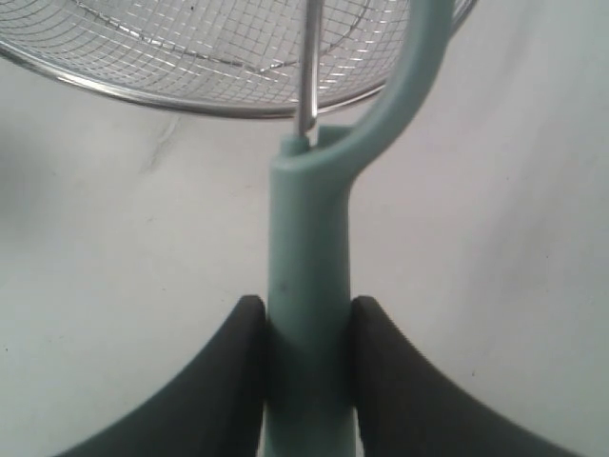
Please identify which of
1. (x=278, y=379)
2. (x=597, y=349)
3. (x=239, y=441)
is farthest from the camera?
(x=597, y=349)

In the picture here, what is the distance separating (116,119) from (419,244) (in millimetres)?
177

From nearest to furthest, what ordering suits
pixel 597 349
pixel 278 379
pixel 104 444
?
pixel 104 444 → pixel 278 379 → pixel 597 349

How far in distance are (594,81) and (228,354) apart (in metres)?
0.256

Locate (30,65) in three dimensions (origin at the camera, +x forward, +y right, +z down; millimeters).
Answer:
(194, -112, -59)

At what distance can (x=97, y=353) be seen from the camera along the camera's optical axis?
248 millimetres

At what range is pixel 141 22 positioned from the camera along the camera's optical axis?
26.0 centimetres

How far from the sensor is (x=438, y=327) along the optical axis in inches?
9.68

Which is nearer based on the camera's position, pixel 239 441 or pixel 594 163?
pixel 239 441

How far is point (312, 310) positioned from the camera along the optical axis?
0.108 m

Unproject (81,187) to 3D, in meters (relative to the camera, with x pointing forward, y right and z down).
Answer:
(0.255, -0.120, -0.012)

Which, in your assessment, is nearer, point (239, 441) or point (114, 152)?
point (239, 441)

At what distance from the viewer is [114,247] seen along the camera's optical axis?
25.2 centimetres

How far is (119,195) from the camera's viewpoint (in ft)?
0.834

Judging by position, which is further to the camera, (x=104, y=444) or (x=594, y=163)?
(x=594, y=163)

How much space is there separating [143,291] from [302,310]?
0.550ft

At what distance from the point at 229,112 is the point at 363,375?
0.129 m

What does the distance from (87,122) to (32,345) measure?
12.2cm

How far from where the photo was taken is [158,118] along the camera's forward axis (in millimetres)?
257

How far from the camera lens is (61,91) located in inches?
10.20

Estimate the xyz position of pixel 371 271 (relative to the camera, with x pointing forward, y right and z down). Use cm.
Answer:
(24.9, 3.6, 3.4)

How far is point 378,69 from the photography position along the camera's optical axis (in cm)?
25.9

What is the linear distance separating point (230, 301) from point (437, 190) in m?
0.125
